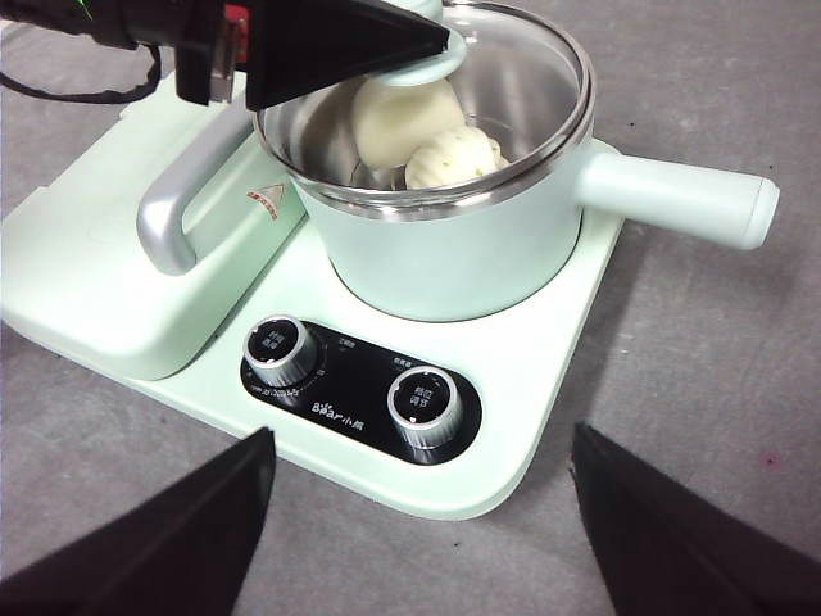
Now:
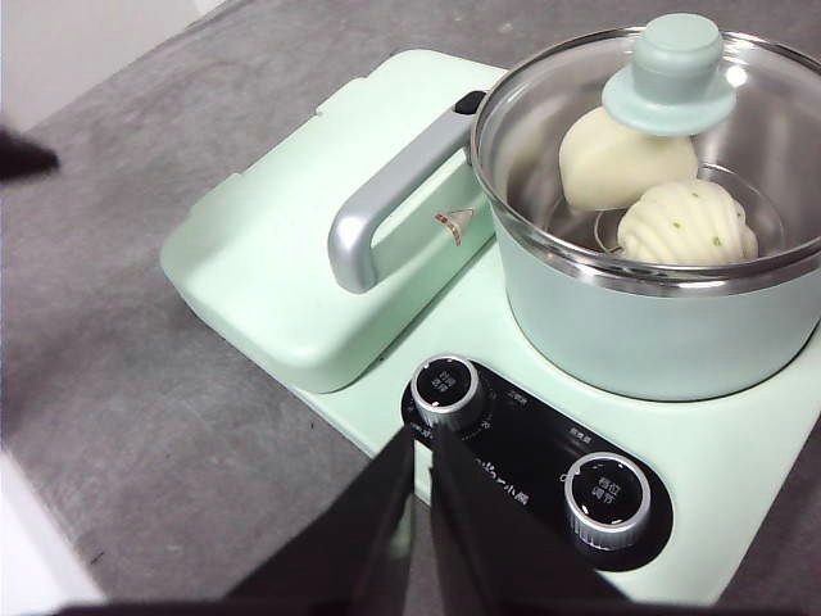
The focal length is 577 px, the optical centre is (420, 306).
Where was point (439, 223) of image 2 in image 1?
[252, 200]
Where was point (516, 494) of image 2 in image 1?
[353, 423]
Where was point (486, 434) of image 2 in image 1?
[322, 380]
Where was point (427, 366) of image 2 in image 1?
[257, 330]
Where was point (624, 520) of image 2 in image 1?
[439, 415]
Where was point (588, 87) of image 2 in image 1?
hidden
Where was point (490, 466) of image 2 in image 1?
[328, 406]
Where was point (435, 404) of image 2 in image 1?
[269, 362]
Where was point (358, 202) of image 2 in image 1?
[160, 187]
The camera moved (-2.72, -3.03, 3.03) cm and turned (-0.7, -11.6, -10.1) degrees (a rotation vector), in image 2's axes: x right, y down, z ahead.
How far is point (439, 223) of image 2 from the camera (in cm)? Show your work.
In image 1: (252, 200)
Lens distortion: small
With the camera's turn undone = (252, 200) rotated by (0.7, 11.6, 10.1) degrees = (393, 179)
Parallax in x = 393 - 439 = -46 px
Pixels from centre = 393 - 420 = -27 px
Depth = (focal length · move right - pixels from centre · move ahead) / parallax = (577 · (-2.72) - (-27) · 3.03) / (-46) = (-1569.44 - (-81.81)) / (-46) = -1487.63 / (-46) = 32.3 cm
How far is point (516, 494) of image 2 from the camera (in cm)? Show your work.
In image 1: (353, 423)
Lens distortion: small
With the camera's turn undone = (353, 423) rotated by (0.7, 11.6, 10.1) degrees = (451, 412)
Parallax in y = 412 - 494 = -82 px
Pixels from centre = 412 - 306 = 106 px
Depth = (focal length · move down - pixels from centre · move ahead) / parallax = (577 · (-3.03) - 106 · 3.03) / (-82) = (-1748.31 - 321.18) / (-82) = -2069.49 / (-82) = 25.2 cm
